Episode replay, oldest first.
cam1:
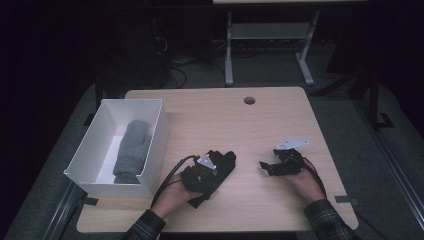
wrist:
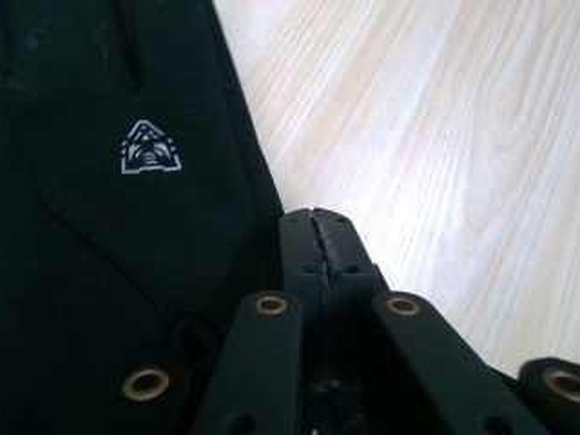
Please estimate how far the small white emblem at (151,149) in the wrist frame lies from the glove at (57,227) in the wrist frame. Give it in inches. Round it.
1 in

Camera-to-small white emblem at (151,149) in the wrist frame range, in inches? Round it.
4 in

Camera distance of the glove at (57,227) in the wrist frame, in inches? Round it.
4 in

